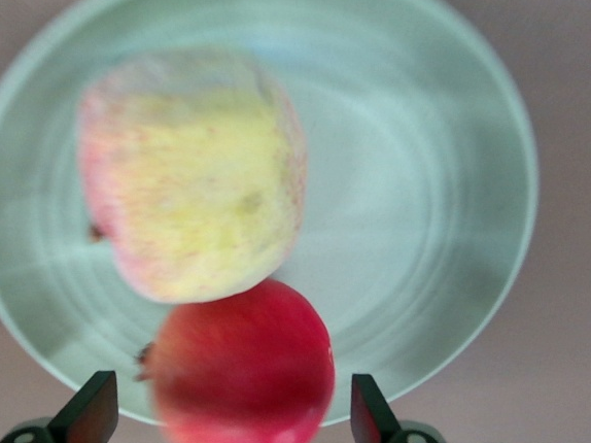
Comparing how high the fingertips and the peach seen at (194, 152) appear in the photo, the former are lower.
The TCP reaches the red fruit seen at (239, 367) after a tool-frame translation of 0.002 m right, 0.018 m up and 0.025 m back.
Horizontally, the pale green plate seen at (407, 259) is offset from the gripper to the right.
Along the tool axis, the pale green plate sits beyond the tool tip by 0.039 m.
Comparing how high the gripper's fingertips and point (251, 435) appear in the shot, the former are higher.
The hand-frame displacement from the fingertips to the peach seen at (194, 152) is 0.007 m left, 0.088 m up and 0.057 m back.
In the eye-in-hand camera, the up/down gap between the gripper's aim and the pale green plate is 0.045 m up.
